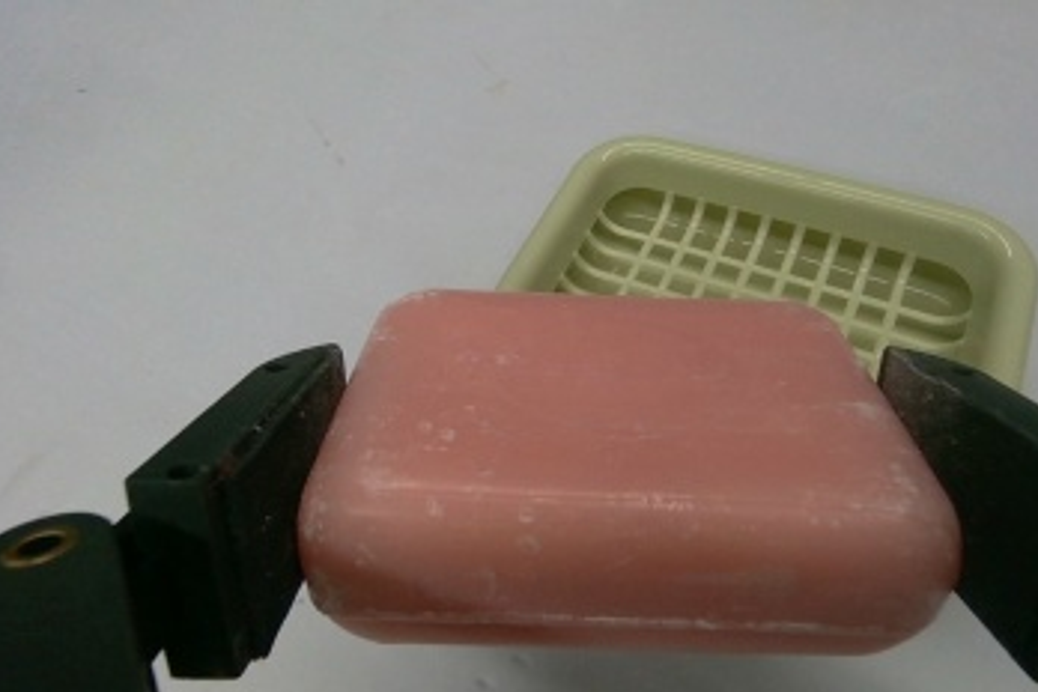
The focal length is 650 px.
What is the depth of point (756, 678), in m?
0.144
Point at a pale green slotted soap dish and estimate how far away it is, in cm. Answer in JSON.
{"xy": [675, 219], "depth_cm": 20.2}
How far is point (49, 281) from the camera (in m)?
0.244
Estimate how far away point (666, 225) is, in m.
0.198
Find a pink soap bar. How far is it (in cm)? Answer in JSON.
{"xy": [621, 469], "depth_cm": 7.3}
